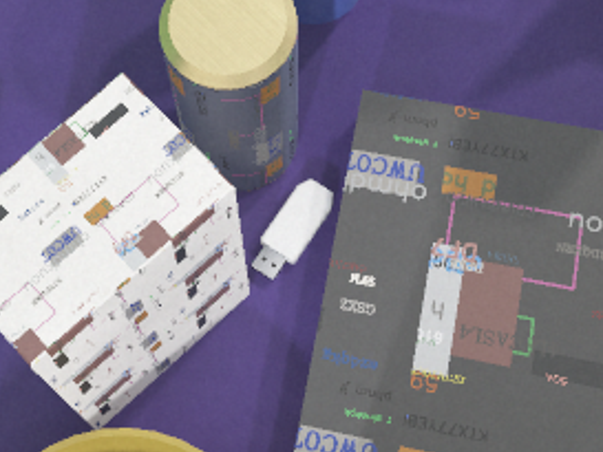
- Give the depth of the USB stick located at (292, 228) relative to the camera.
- 606 mm
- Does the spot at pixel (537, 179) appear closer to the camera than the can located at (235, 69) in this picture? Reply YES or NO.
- NO
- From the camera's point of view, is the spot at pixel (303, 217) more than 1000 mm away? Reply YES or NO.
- NO
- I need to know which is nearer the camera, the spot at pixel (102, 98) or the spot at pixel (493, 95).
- The spot at pixel (102, 98)
